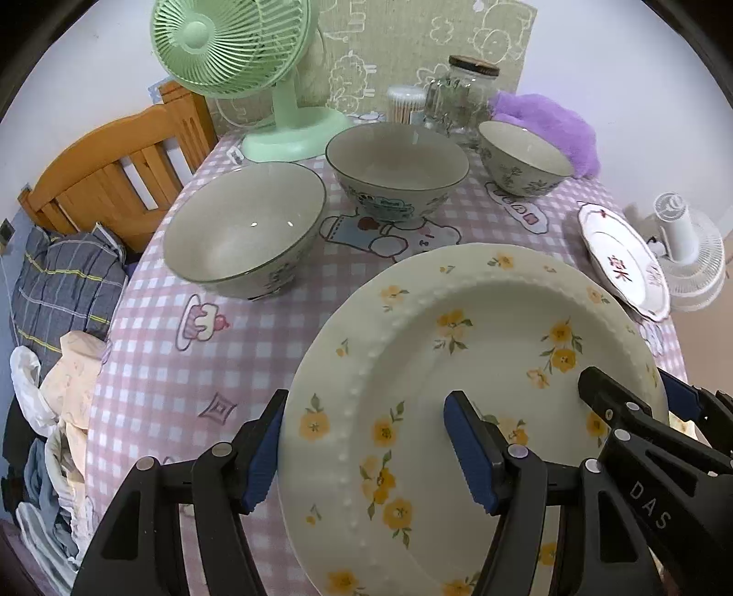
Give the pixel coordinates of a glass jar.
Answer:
[462, 91]

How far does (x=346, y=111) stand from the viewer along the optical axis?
394 mm

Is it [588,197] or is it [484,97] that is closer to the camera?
[484,97]

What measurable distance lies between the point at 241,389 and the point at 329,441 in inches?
4.94

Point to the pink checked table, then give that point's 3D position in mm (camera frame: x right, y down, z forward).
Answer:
[183, 362], at (-153, 35, 194)

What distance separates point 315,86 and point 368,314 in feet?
1.525

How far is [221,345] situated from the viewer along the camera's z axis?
20.2 centimetres

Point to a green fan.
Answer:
[256,59]

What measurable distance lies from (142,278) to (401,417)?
11.78 inches

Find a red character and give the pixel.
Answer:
(623,261)

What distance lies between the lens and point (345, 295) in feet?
0.734

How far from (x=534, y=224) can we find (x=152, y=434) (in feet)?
1.428

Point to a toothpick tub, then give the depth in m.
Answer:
[405, 103], 0.298 m

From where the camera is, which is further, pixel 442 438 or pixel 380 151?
pixel 380 151

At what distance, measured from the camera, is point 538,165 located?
0.914 ft

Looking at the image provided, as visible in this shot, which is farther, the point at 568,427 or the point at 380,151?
the point at 380,151

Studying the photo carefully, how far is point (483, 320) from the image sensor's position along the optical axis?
0.430 ft

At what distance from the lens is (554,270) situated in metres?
0.130

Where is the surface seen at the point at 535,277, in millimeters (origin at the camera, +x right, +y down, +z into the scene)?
(86, -22, 127)

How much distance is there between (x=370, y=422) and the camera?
0.103 meters

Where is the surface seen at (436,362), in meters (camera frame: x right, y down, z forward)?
(0.031, 0.020, 0.126)

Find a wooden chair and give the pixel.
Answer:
[114,169]

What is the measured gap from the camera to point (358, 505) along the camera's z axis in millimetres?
83
